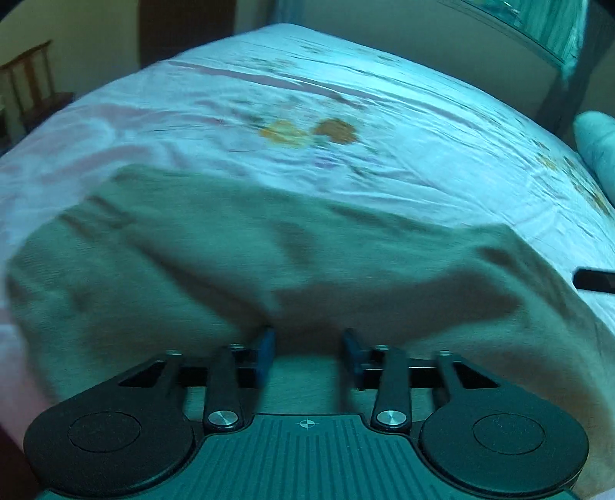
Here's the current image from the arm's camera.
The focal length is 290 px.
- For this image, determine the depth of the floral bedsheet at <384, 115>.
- 0.391 meters.
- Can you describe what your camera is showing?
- My gripper is facing a bed where a crumpled green cloth lies over a pale flower-patterned sheet, with a wooden chair and a curtained window in the background.
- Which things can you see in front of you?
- I can see a bed with a floral sheet, a crumpled green cloth, part of a wooden chair, a curtain by a window, a small dark object at the right edge and my black gripper fingers.
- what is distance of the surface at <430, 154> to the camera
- 0.340 meters.
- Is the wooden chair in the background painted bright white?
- No, the wooden chair in the background is dark brown.
